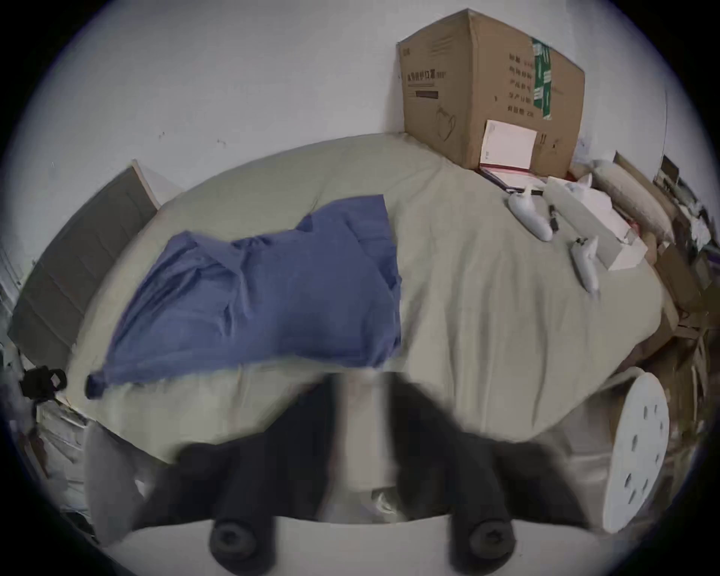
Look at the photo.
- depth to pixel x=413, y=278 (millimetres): 264
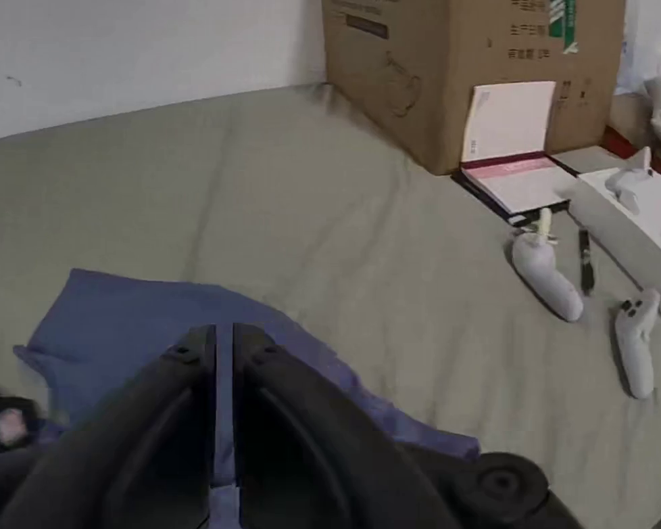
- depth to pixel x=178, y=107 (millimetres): 911
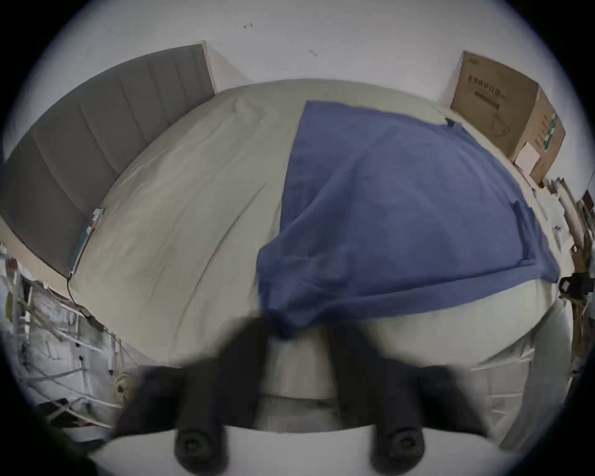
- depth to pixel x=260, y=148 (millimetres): 264
